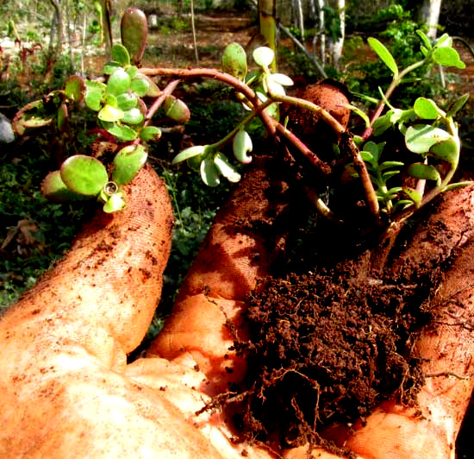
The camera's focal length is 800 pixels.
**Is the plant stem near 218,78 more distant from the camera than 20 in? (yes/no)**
no

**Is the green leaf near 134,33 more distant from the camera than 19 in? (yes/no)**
no

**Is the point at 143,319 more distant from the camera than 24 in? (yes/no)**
no

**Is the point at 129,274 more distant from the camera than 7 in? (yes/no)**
yes

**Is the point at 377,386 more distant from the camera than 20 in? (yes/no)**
no

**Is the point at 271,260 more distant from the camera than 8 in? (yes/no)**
yes

